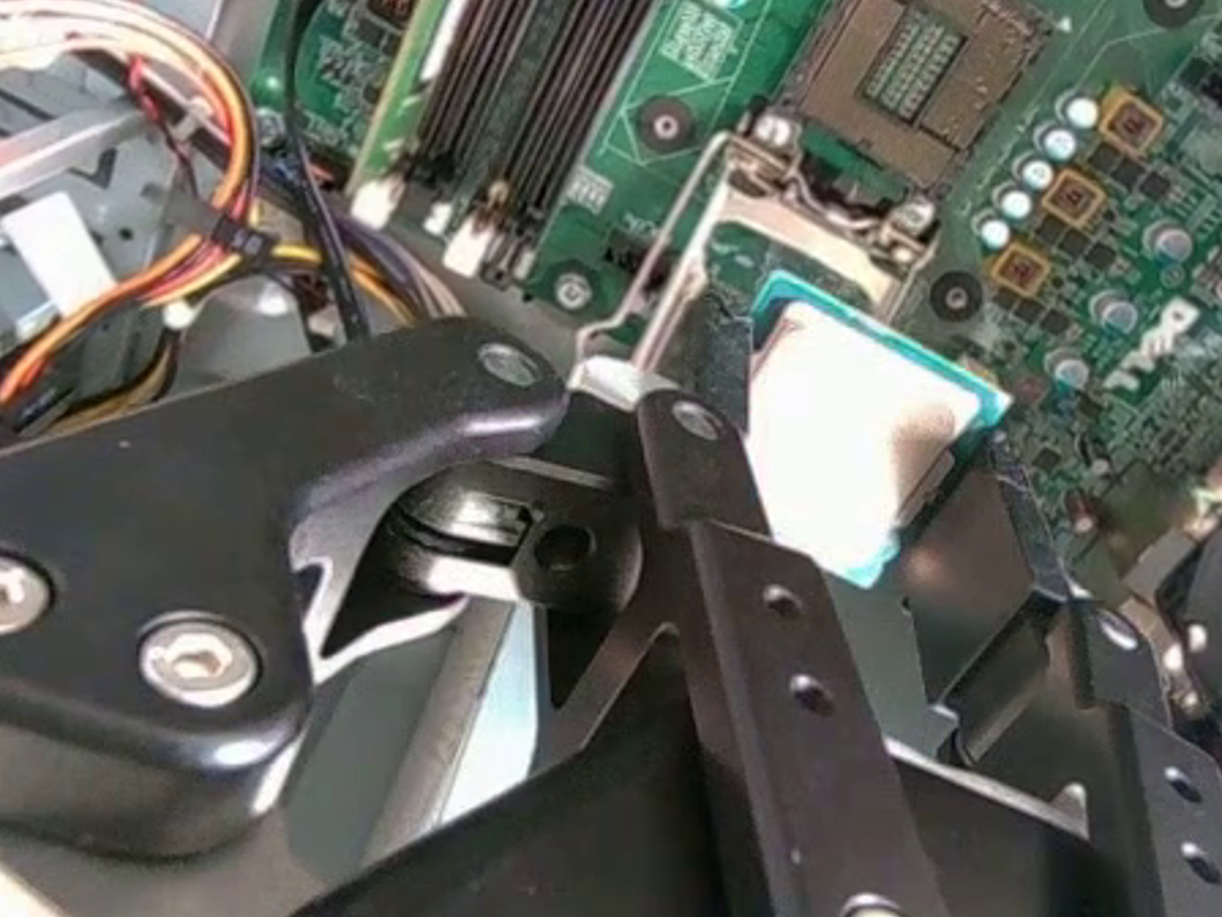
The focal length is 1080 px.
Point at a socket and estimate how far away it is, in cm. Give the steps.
Location: (912, 55)
Edge pixels: (831, 3), (998, 110)
Size in the image = sqrt((998 - 831)^2 + (110 - 3)^2) = 198 px
Actual size ≈ 4.1 cm
Distance = focal length * actual size / size in the image = 1080 * 4.1 / 198 = 22.4 cm
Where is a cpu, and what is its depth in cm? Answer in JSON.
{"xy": [855, 457], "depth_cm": 15.1}
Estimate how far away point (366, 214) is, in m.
0.222
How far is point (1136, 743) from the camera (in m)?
0.098
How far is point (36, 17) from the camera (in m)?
0.180
